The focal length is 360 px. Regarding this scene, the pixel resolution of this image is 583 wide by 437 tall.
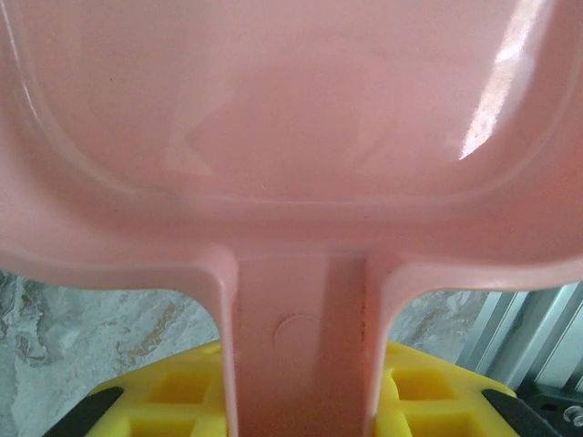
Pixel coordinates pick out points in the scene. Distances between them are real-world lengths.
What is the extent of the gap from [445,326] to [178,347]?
172 mm

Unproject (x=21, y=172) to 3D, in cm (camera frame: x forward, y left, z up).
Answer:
(6.8, 5.3, 0.9)

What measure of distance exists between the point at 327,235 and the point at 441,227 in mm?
23

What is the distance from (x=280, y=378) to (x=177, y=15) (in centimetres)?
7.4

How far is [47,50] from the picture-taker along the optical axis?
0.075 m

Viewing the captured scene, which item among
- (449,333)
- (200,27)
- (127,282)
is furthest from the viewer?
(449,333)

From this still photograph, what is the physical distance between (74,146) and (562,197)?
103mm

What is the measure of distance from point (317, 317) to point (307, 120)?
0.044 m

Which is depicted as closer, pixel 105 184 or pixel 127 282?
pixel 127 282

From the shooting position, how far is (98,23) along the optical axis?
74 mm

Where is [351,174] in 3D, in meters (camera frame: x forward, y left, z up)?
(0.083, -0.013, 0.010)

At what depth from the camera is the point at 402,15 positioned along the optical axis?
0.075 metres

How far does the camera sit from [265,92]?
0.079 meters

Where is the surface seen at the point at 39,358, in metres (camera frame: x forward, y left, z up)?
(0.236, 0.171, -0.093)

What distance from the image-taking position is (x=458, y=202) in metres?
0.079

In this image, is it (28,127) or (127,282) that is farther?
(28,127)

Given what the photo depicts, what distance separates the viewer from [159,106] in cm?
7.9

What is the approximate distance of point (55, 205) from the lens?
0.068 m

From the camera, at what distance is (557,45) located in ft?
0.254

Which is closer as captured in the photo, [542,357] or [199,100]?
[199,100]

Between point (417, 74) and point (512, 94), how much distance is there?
0.023 meters

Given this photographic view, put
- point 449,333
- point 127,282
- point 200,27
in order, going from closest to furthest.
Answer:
point 127,282, point 200,27, point 449,333

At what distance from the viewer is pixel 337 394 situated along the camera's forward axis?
62 millimetres
